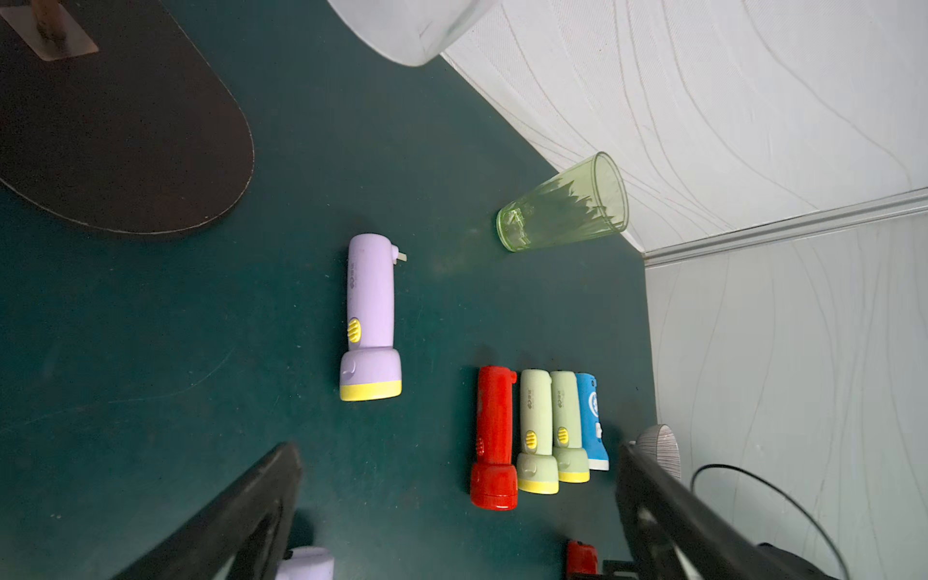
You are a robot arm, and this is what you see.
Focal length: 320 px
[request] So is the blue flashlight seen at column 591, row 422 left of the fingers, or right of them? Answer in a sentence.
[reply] To center on the blue flashlight seen at column 591, row 422, the arm must translate right.
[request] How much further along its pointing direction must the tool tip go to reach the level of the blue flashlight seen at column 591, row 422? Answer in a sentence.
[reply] Along the gripper's pointing direction, the blue flashlight seen at column 591, row 422 lies ahead of the fingertips by 25 cm.
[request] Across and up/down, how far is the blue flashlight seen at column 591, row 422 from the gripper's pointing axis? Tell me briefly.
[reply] Shift 18 cm right and 27 cm down.
